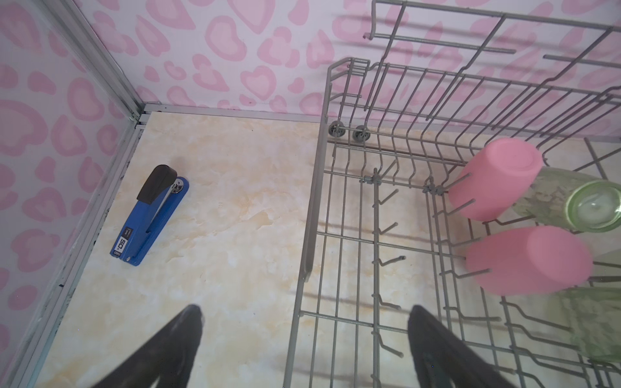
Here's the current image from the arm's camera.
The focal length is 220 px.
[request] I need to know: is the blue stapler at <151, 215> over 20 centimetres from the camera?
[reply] yes
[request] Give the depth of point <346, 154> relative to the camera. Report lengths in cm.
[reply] 44.5 centimetres from the camera.
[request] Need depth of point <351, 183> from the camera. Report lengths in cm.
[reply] 42.0 centimetres from the camera.
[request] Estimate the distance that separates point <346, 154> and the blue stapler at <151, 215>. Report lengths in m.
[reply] Around 0.360 metres.
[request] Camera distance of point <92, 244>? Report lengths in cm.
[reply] Point <92, 244> sits about 37.2 centimetres away.
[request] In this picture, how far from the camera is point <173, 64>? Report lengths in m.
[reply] 0.425 metres, roughly.
